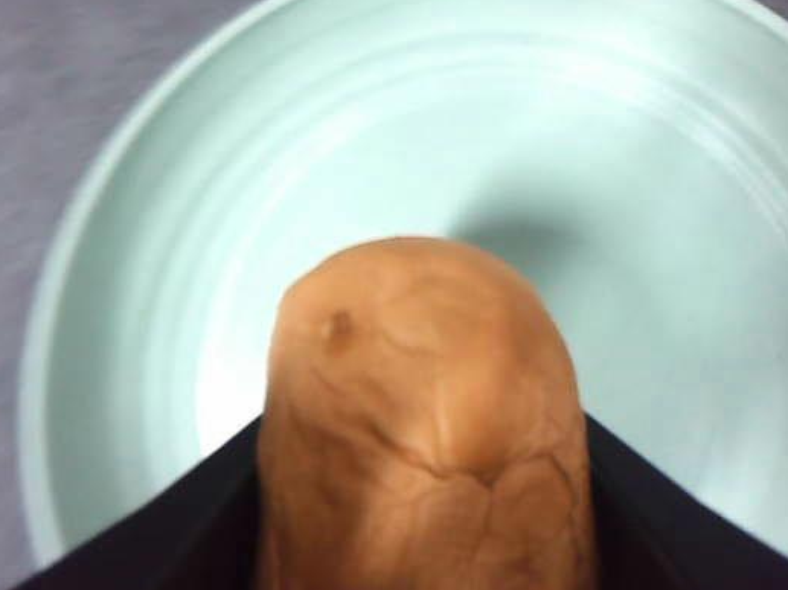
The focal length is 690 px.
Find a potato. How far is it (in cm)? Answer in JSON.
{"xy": [426, 470], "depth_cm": 7.9}
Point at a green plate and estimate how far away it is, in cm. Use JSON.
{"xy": [575, 107], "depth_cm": 16.3}
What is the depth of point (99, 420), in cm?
16.2
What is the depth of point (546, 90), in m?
0.164
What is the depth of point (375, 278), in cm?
9.2
